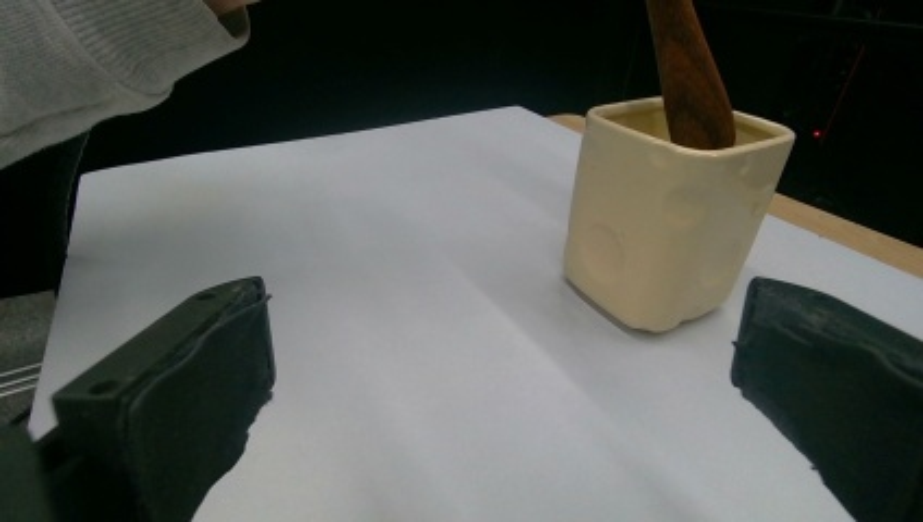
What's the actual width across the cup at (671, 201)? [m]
roughly 0.096m

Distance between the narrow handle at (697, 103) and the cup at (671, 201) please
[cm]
roughly 5.1cm

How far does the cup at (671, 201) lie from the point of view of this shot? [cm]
roughly 21.7cm

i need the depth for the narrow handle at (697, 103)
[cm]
roughly 22.5cm

